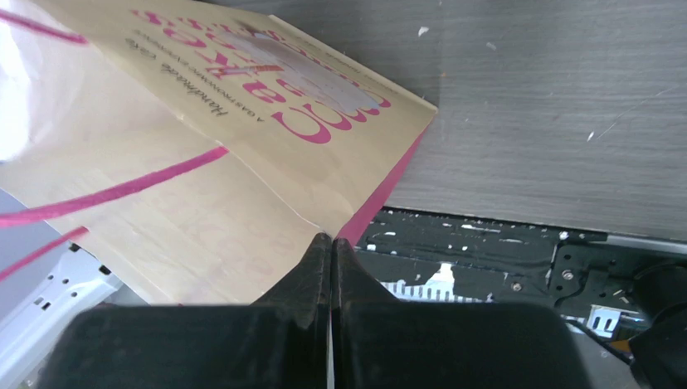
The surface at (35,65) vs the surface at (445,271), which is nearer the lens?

the surface at (35,65)

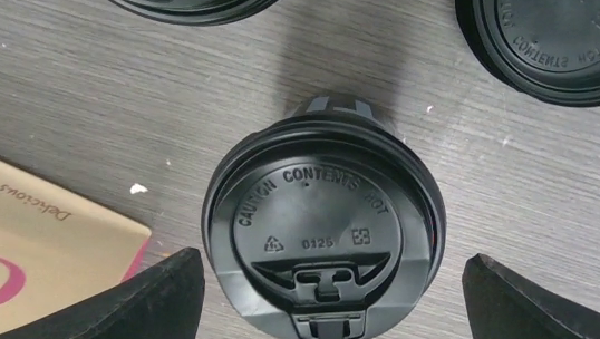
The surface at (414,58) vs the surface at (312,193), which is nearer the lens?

the surface at (312,193)

